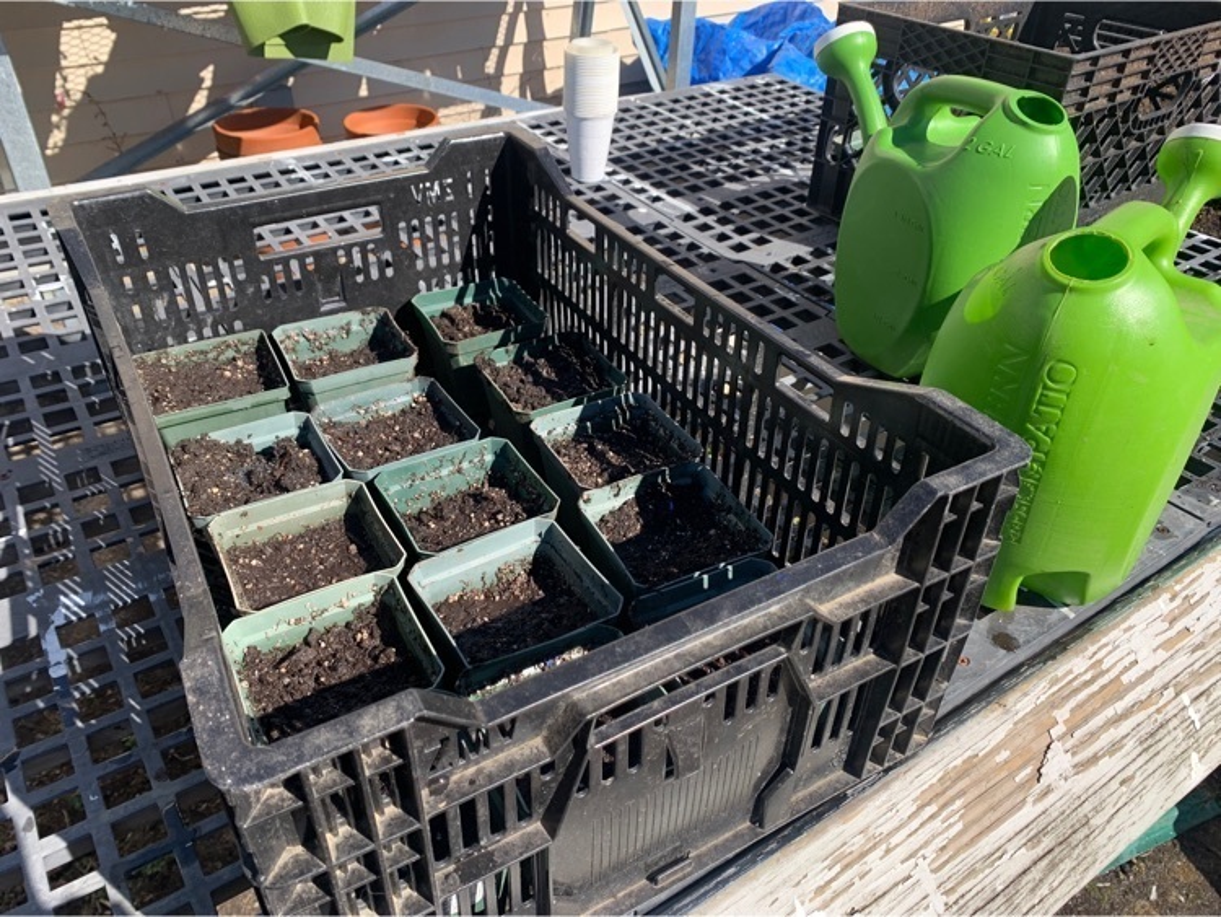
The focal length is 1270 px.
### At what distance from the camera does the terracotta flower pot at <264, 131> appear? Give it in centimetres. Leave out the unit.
236

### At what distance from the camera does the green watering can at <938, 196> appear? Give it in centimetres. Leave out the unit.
123

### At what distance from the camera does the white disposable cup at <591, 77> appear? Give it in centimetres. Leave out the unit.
152

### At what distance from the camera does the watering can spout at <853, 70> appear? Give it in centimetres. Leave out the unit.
138

